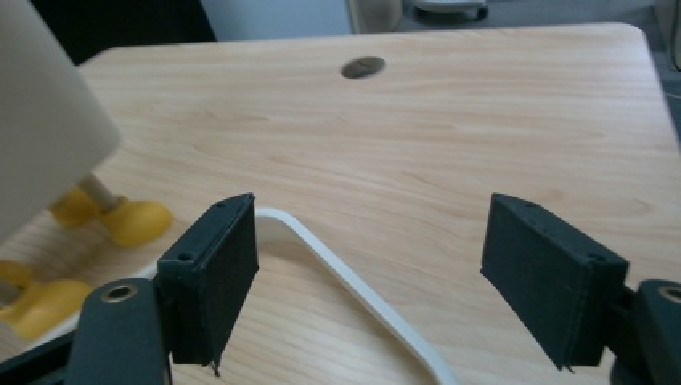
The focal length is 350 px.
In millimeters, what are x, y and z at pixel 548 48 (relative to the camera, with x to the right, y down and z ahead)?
(197, -135, 325)

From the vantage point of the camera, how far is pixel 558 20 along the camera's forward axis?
1578 millimetres

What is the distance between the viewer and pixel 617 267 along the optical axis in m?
0.065

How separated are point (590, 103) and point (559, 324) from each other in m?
0.254

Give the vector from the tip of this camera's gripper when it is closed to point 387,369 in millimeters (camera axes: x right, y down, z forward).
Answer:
(14, 77, 51)

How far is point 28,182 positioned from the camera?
185 millimetres

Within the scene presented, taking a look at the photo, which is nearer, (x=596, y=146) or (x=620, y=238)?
(x=620, y=238)

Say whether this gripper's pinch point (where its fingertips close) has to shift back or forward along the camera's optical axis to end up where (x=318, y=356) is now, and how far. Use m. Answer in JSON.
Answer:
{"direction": "forward", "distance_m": 0.062}

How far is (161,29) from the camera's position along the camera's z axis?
1.495 meters

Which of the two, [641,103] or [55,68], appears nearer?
[55,68]

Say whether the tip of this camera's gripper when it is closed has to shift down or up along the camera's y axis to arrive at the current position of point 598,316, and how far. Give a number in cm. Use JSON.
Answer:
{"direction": "down", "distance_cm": 1.8}

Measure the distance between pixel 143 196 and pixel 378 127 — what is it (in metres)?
0.212

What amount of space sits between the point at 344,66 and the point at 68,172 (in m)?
0.284

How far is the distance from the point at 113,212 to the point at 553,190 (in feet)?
0.980

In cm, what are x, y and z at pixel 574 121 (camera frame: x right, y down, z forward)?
(17.0, -5.2, 25.0)

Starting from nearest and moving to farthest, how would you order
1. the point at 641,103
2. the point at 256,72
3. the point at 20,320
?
the point at 20,320
the point at 641,103
the point at 256,72

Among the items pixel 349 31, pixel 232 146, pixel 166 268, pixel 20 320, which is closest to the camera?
pixel 166 268

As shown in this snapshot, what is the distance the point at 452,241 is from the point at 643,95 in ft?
0.634

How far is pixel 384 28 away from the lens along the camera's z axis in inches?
71.03

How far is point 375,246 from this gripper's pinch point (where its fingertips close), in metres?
0.104

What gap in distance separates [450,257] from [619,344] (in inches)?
5.15

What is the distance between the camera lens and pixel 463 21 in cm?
176.9

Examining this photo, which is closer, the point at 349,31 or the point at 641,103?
the point at 641,103

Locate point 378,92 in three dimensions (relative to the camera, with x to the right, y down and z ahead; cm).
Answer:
(3.8, -9.7, 33.8)

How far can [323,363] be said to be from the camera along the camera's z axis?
0.563 ft

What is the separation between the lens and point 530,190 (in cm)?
21.6

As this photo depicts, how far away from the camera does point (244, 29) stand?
1781 mm
